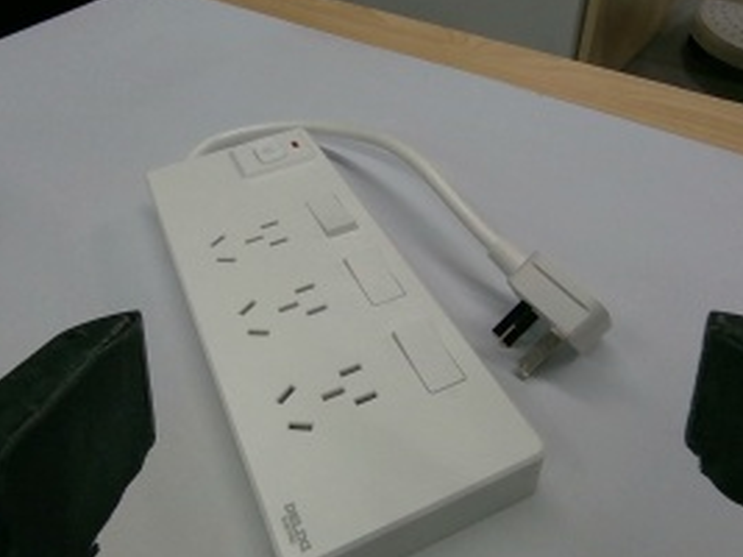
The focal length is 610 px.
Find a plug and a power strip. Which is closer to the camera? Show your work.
Plug: at (557, 304), depth ≈ 21.3 cm
Power strip: at (390, 444), depth ≈ 18.6 cm
Compare the depths: 18.6 < 21.3
Closer: power strip
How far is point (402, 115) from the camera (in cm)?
36.9
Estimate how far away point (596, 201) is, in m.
0.301
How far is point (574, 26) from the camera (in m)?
1.365
